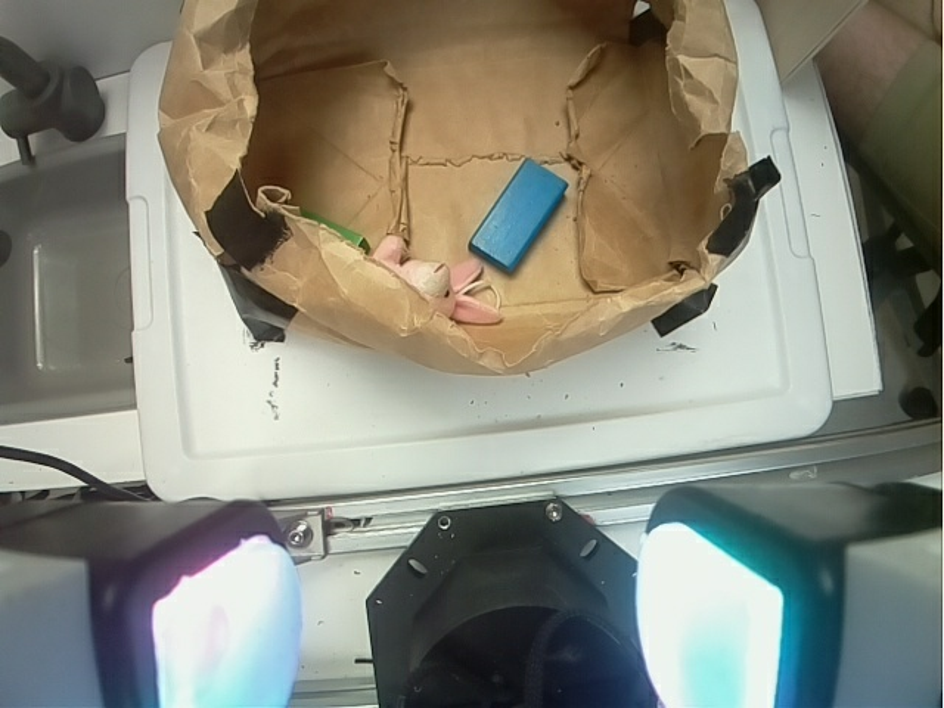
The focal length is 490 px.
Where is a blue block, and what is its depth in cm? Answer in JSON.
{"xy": [519, 214], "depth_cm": 27.5}
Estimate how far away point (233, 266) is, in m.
0.182
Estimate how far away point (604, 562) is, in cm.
25.5
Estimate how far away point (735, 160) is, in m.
0.177
